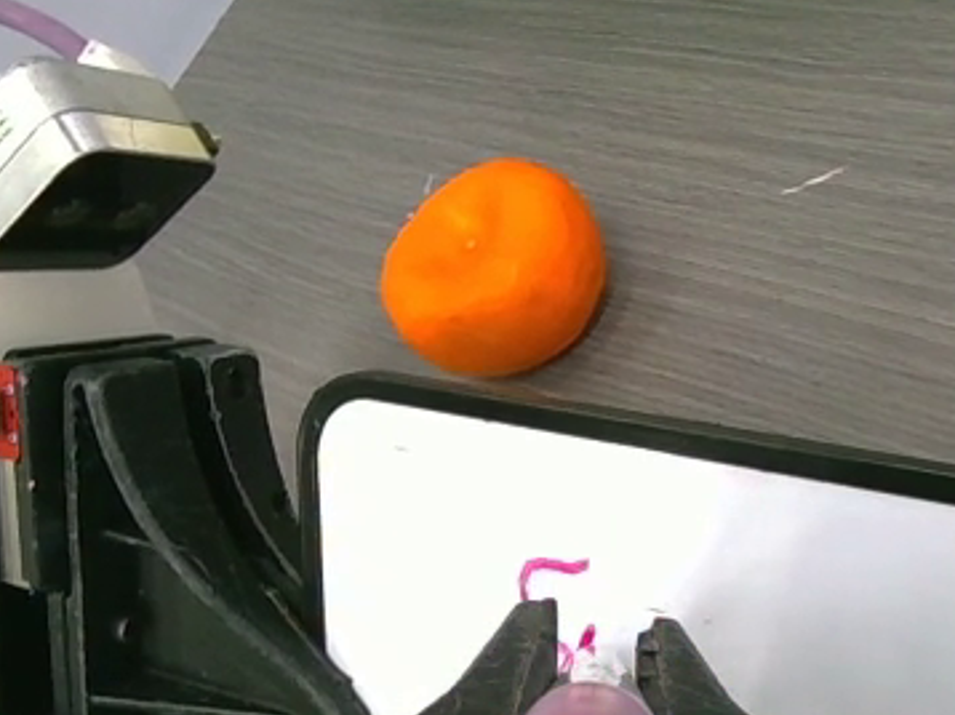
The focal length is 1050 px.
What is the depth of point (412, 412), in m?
0.21
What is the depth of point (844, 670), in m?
0.18
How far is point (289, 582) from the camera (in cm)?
24.6
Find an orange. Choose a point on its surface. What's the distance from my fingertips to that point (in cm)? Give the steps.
Where the fingertips would meet: at (595, 640), depth ≈ 14.9 cm
Orange: at (494, 268), depth ≈ 36.2 cm
Forward = object depth - fingertip depth = 36.2 - 14.9 = 21.3 cm
Right of the fingertips ≈ -3.9 cm
Down from the fingertips ≈ -10.3 cm
Distance = sqrt(forward^2 + right^2 + down^2) = sqrt(21.3^2 + (-3.9)^2 + (-10.3)^2) = 24.0 cm
